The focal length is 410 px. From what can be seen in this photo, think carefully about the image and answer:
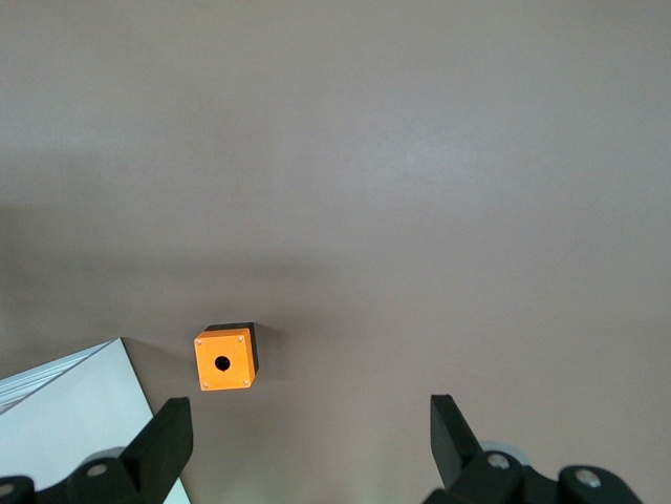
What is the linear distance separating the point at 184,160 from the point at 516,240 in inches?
19.82

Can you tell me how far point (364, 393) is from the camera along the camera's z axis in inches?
25.06

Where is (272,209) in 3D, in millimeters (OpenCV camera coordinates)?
(-97, -65, 599)

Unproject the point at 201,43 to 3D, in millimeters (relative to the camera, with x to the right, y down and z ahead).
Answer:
(-192, -296, 568)

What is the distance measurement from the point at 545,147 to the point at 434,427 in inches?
21.83

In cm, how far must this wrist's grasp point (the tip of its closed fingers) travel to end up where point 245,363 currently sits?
42.9

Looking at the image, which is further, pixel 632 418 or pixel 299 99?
pixel 632 418

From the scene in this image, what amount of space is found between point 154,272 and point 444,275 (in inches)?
17.23

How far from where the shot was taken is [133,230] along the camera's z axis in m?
0.606

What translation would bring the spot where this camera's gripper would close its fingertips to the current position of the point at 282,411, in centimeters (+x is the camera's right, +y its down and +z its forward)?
(-7.7, 19.0, 47.9)

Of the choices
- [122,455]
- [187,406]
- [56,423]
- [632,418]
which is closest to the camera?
[122,455]

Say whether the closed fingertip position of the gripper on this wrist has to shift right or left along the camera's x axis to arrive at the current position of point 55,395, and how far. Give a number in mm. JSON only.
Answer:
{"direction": "left", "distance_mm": 311}

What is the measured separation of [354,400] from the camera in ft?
2.095

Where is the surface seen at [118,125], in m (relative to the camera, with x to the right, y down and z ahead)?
(-0.319, -0.186, 0.585)

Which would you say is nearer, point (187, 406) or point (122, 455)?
point (122, 455)

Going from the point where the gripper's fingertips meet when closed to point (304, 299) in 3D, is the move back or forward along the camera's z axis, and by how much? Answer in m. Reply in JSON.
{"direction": "forward", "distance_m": 0.453}

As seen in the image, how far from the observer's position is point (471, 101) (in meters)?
0.573

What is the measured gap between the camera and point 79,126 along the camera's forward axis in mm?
586

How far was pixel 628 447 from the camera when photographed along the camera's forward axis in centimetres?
64.1

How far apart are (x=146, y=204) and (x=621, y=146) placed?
69.7 cm

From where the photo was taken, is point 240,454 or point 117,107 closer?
point 117,107

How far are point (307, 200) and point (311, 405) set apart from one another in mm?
322

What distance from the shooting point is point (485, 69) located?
0.567 m

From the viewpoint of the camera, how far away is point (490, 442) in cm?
64.3

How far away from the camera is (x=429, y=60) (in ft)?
1.858

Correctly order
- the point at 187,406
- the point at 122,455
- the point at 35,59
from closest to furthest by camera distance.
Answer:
the point at 122,455 < the point at 187,406 < the point at 35,59

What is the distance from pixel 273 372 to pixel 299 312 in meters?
0.106
